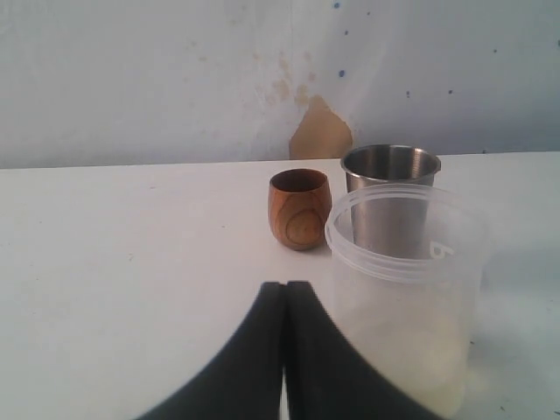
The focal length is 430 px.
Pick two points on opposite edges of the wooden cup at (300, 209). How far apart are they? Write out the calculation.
True size: about 9.1 cm
Edge pixels: (300, 169), (300, 249)
Size in pixels = 249 - 169 = 80 px
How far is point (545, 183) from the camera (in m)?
0.602
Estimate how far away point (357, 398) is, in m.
0.065
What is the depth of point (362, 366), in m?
0.077
